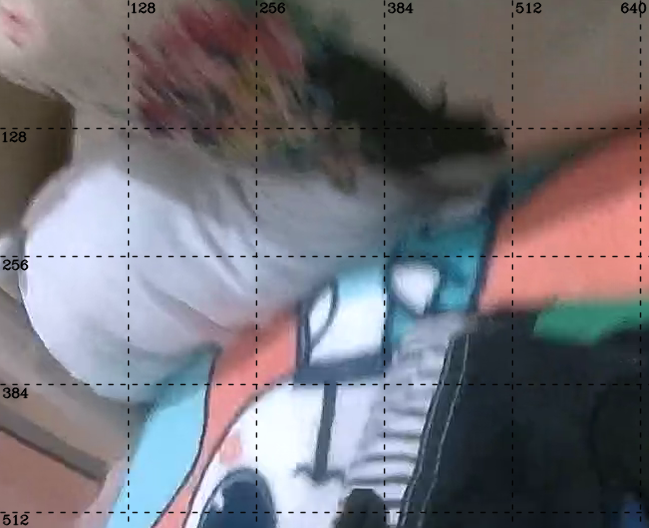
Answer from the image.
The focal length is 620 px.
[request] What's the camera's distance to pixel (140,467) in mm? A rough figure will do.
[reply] 516
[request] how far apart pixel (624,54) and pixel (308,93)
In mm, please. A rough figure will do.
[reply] 111
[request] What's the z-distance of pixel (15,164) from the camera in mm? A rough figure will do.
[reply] 499
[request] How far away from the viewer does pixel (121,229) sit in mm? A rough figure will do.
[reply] 370
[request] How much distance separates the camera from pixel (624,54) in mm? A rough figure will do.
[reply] 180
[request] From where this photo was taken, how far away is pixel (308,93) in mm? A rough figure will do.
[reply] 219
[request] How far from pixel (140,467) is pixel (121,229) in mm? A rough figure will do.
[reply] 249
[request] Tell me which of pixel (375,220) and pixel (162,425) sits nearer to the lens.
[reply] pixel (375,220)
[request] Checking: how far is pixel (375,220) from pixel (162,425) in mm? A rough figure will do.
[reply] 313
